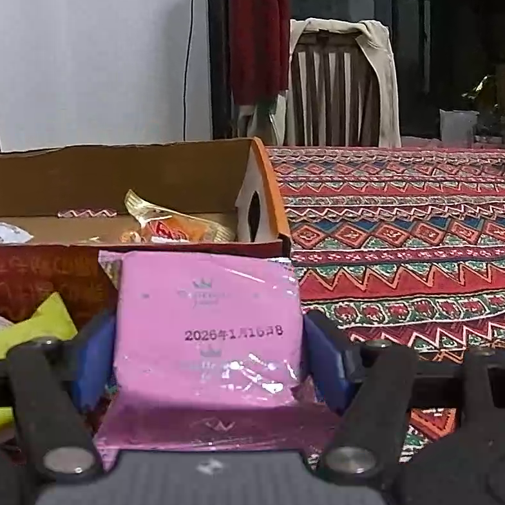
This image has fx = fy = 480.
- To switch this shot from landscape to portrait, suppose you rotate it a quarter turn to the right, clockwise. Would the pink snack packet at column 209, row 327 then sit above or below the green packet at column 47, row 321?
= below
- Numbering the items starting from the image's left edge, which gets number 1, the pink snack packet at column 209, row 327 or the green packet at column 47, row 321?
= the green packet
